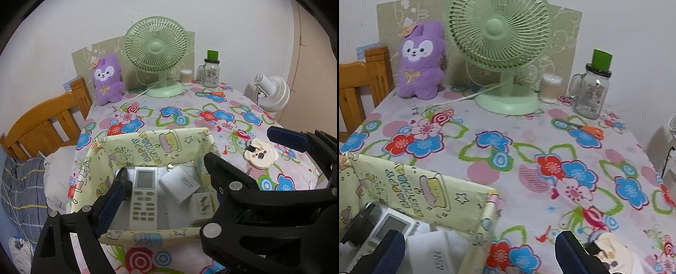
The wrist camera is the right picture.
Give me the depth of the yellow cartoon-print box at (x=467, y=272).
Maybe 129 millimetres.
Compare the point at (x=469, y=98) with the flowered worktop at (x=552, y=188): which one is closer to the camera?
The flowered worktop at (x=552, y=188) is closer.
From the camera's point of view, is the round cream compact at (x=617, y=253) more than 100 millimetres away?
yes
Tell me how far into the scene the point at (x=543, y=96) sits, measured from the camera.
Roughly 619 millimetres from the viewpoint.
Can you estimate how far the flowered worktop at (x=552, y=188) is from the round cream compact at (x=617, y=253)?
That's roughly 149 millimetres.
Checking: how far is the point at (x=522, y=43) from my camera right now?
It's 400 millimetres away.
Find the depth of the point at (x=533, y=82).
665 millimetres or so.
